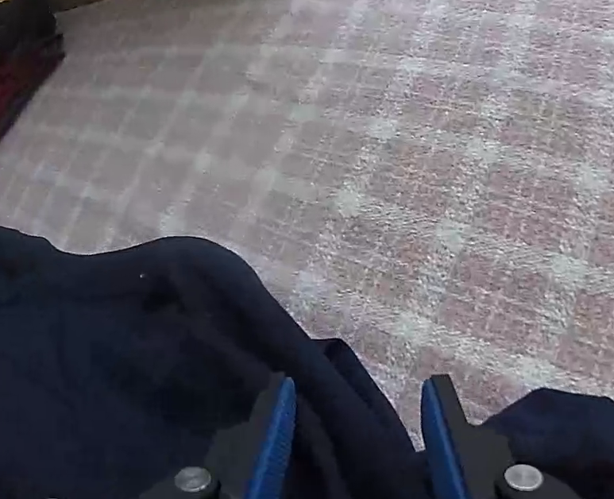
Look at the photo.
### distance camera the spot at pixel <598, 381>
5.2 in

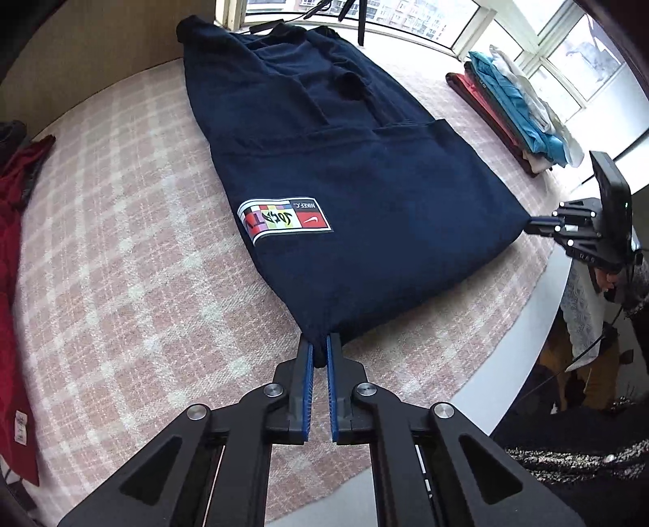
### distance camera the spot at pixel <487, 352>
6.8 in

